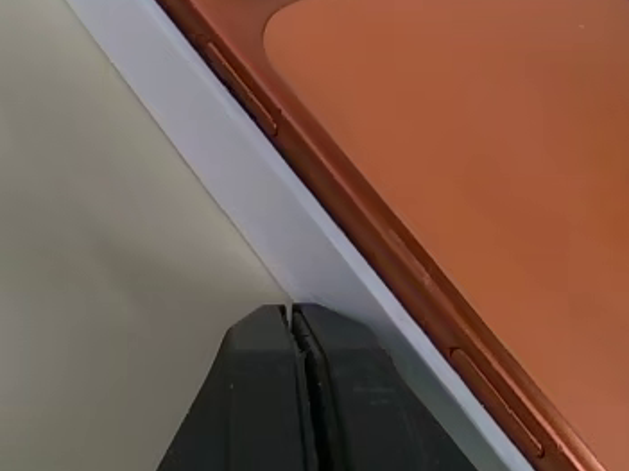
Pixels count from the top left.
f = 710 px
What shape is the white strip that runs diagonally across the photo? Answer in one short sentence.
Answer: It is a long, straight, narrow band.
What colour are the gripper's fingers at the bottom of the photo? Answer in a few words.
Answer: Black or very dark grey
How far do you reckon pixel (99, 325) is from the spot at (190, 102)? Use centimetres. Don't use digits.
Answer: Three centimetres
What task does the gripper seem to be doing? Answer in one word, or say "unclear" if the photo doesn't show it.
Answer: Unclear
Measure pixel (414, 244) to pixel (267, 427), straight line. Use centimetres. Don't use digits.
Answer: Four centimetres
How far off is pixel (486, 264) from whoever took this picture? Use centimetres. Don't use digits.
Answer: Nine centimetres
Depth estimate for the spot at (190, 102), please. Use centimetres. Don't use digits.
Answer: Ten centimetres
